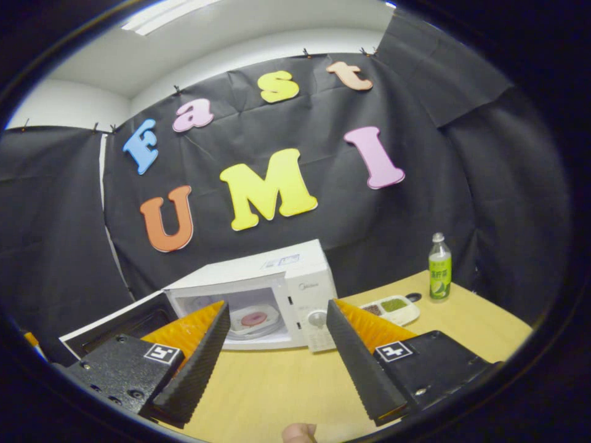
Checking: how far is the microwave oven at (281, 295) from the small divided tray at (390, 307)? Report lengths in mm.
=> roughly 325 millimeters
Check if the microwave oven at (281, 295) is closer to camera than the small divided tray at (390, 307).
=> yes
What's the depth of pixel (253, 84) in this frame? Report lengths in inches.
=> roughly 29.6 inches
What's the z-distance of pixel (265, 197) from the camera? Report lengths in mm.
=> roughly 744 millimeters
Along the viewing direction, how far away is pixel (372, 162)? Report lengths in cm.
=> roughly 69.7 centimeters
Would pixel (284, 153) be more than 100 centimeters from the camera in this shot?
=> no
